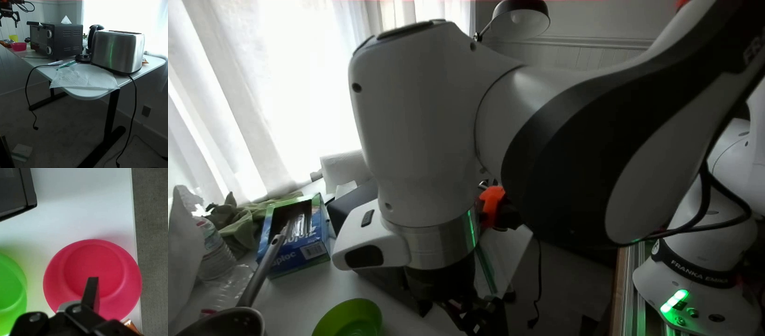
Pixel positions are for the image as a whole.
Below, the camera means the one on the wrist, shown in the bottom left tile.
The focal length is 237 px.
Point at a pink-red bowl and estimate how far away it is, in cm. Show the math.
Pixel: (92, 270)
Edge pixels: (45, 271), (141, 284)
Size in the image = √((141 − 45)² + (284 − 271)²) = 97 px
Physical size ≈ 12.3 cm
Depth = focal length × physical size / size in the image = 237 × 12.3 / 97 = 30.1 cm
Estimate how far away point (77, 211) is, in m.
0.303
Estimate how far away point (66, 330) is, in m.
0.111
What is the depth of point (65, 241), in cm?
31.3
